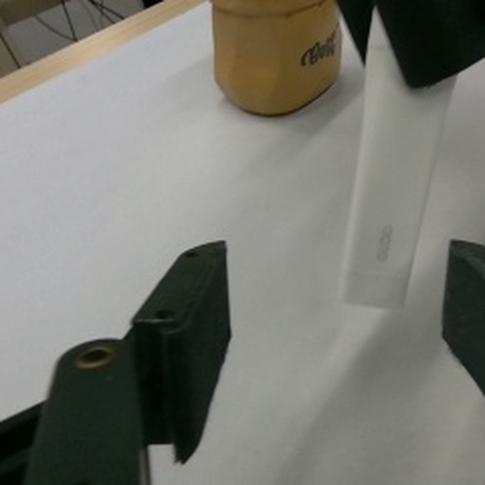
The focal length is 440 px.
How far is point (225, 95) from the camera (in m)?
0.30
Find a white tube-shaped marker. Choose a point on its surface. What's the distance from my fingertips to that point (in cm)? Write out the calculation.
Where the fingertips would meet: pixel (340, 271), depth ≈ 11.4 cm
White tube-shaped marker: pixel (403, 110), depth ≈ 10.9 cm
Forward = object depth - fingertip depth = 10.9 - 11.4 = -0.5 cm
Right of the fingertips ≈ 1.5 cm
Down from the fingertips ≈ -4.0 cm
Total distance = sqrt(forward^2 + right^2 + down^2) = sqrt((-0.5)^2 + 1.5^2 + (-4.0)^2) = 4.3 cm
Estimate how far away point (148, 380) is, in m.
0.07
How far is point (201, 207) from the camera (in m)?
0.23
